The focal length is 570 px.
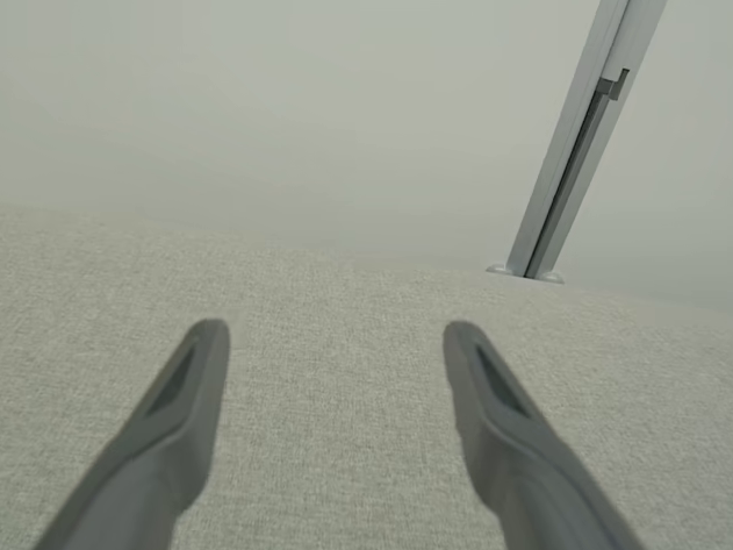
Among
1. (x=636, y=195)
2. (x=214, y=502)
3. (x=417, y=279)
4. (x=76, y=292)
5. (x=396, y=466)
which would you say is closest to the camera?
(x=214, y=502)

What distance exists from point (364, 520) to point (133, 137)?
60.4cm

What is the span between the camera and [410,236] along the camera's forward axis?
29.34 inches

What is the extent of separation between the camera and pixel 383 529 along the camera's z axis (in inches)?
8.36

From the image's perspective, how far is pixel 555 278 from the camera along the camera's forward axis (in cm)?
77.3

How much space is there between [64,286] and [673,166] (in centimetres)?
68.3

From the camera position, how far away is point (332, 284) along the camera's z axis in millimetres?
383

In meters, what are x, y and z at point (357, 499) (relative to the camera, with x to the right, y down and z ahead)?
(-0.004, 0.090, 0.223)

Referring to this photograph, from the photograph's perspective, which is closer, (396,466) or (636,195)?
(396,466)

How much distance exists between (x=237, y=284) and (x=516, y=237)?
1.580 feet

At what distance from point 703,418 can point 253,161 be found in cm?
54.9

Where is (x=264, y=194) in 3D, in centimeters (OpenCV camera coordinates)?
(-12.9, -10.1, 71.7)

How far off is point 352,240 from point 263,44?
25.5cm

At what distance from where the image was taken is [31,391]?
0.801ft

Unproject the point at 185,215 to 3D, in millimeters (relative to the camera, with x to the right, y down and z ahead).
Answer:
(-233, -76, 727)

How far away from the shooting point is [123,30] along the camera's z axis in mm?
629

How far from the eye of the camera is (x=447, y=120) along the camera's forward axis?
2.221 ft

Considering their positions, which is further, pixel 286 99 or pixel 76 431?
pixel 286 99

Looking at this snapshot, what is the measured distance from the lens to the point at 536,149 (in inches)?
27.37

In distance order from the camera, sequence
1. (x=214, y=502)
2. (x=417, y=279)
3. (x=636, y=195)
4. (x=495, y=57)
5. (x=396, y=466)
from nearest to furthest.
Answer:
(x=214, y=502), (x=396, y=466), (x=417, y=279), (x=495, y=57), (x=636, y=195)

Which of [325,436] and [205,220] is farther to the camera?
[205,220]

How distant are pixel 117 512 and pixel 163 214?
70.7 centimetres

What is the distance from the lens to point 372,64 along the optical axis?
0.65 m
